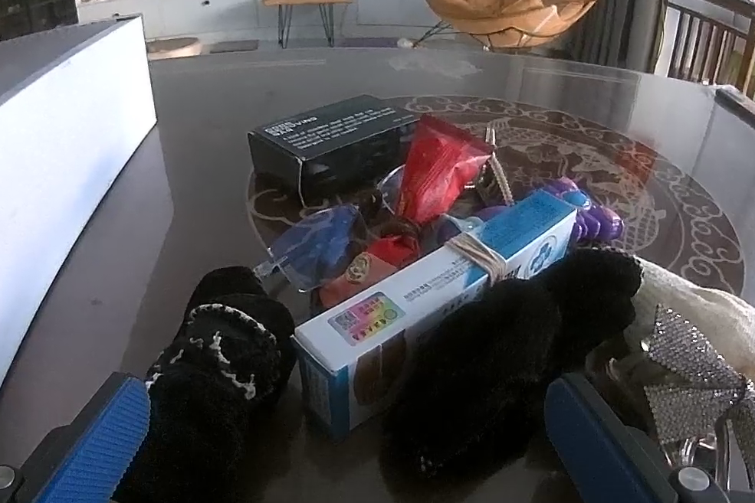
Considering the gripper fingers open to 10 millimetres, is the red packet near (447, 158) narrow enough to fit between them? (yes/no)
no
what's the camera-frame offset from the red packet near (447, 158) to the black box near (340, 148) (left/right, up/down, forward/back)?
left 47 millimetres, up 13 millimetres and forward 47 millimetres
